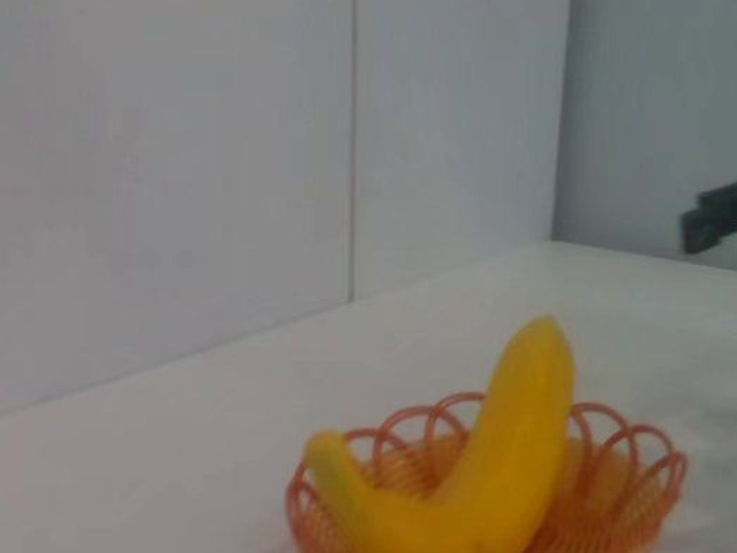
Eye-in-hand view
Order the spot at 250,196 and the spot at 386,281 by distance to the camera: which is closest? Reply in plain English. Of the spot at 250,196 and the spot at 386,281, the lower depth value goes to the spot at 250,196.
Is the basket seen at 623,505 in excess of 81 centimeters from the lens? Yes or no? No.
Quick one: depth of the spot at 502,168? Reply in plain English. In camera coordinates, the spot at 502,168 has a depth of 85.9 centimeters.
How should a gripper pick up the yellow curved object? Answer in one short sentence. Grip it gently around its middle and lift it clear of the rim.
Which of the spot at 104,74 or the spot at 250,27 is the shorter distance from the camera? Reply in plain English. Checking the spot at 104,74 against the spot at 250,27, the one with less depth is the spot at 104,74.
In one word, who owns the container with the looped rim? Unknown
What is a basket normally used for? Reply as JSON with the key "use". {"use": "holding or carrying items"}
